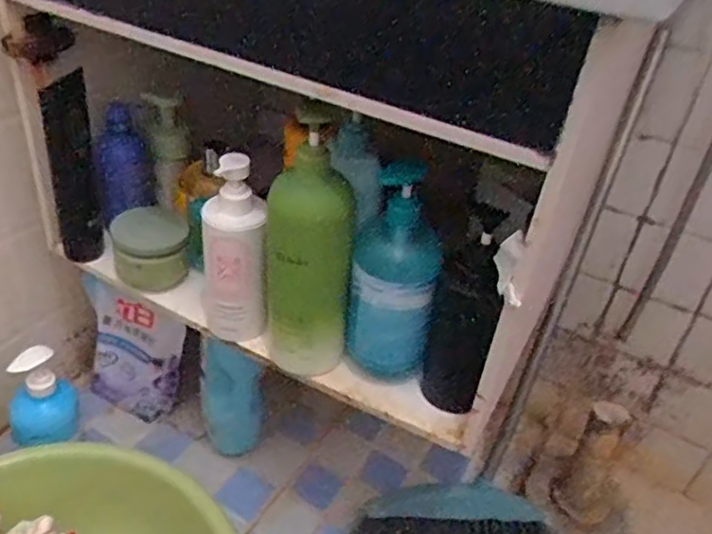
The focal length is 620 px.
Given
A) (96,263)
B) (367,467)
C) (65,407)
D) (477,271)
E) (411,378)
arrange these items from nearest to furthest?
(477,271) < (411,378) < (96,263) < (65,407) < (367,467)

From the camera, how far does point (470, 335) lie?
589mm

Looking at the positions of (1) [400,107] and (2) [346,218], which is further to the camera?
(2) [346,218]

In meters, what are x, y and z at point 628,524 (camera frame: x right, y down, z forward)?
(0.420, 0.397, 0.970)

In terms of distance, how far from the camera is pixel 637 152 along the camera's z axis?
84.9 centimetres

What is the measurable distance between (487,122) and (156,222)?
1.453ft

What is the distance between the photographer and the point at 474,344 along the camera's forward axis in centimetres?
59.3

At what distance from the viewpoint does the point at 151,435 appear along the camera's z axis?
96.7 cm

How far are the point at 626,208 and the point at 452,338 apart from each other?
452 mm

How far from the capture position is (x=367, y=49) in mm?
444

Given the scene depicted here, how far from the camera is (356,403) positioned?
63.2cm

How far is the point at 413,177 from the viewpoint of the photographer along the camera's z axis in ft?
1.777

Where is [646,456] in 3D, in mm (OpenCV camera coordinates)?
(500, 327, 1084)

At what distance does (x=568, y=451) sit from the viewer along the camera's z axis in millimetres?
1095

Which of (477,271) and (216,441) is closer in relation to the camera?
(477,271)

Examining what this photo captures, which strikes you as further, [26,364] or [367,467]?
[367,467]

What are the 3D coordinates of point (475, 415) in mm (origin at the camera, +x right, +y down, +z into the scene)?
(108, 134, 564)

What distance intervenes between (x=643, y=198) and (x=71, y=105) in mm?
740

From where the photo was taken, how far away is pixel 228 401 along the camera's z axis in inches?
36.59

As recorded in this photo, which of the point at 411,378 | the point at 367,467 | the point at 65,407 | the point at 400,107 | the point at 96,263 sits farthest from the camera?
the point at 367,467

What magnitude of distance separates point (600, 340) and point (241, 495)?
592mm

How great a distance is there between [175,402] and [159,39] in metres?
0.596

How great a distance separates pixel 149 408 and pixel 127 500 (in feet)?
0.673
